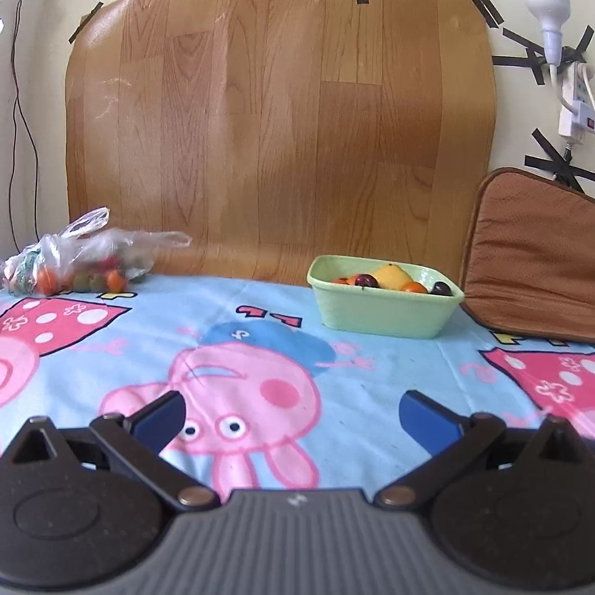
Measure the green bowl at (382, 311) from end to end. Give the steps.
Physical size: about 15.2 cm
Endpoints: (312, 290), (458, 305)
Size in pixels = sqrt((458 - 312)^2 + (305 - 290)^2) = 147 px
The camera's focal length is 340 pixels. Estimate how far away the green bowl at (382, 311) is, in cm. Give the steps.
Depth = focal length * physical size / size in pixels = 340 * 15.2 / 147 = 35.2 cm
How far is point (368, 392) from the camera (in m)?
0.255
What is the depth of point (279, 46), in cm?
39.4
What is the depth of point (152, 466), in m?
0.069
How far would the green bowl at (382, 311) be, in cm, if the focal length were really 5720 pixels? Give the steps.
Depth = focal length * physical size / size in pixels = 5720 * 15.2 / 147 = 591.5 cm
